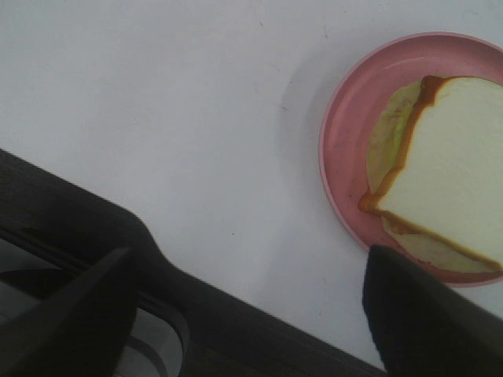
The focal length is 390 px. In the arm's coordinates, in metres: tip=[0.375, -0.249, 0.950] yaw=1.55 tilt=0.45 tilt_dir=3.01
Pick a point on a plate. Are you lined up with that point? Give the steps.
Plate: pixel (346, 150)
Where the gripper would land: (231, 231)
Error right in the picture: about 0.099 m
Error up in the picture: about 0.070 m
Picture right, in the arm's axes = (cos(yaw), sin(yaw)) = (cos(1.55), sin(1.55)) = (0.021, 1.000)
Picture up, in the arm's axes = (-sin(yaw), cos(yaw)) = (-1.000, 0.021)
Move = error right * picture right + error up * picture up = 0.099 * (0.021, 1.000) + 0.070 * (-1.000, 0.021) = (-0.068, 0.100) m
New position = tip + move = (0.375, -0.249) + (-0.068, 0.100) = (0.307, -0.149) m
Length of the move = sqrt((-0.068)^2 + 0.100^2) = 0.121 m
Lined up (within 0.02 m)? 0.121 >= 0.02, so no
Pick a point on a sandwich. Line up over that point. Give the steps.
Sandwich: pixel (456, 165)
Where the gripper would land: (231, 231)
Error right in the picture: about 0.163 m
Error up in the picture: about 0.052 m
Picture right, in the arm's axes = (cos(yaw), sin(yaw)) = (cos(1.55), sin(1.55)) = (0.021, 1.000)
Picture up, in the arm's axes = (-sin(yaw), cos(yaw)) = (-1.000, 0.021)
Move = error right * picture right + error up * picture up = 0.163 * (0.021, 1.000) + 0.052 * (-1.000, 0.021) = (-0.049, 0.164) m
New position = tip + move = (0.375, -0.249) + (-0.049, 0.164) = (0.326, -0.085) m
Length of the move = sqrt((-0.049)^2 + 0.164^2) = 0.171 m
Lined up before the move (within 0.02 m)? 0.171 >= 0.02, so no
